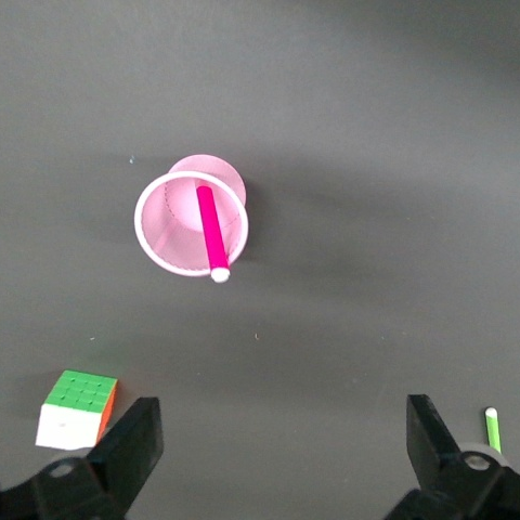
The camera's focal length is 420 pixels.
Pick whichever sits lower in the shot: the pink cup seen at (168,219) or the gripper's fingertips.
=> the gripper's fingertips
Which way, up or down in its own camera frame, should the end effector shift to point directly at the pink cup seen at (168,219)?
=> up
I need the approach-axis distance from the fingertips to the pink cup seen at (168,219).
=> 245 millimeters
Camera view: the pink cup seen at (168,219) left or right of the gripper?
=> left
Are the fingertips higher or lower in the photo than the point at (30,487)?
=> higher
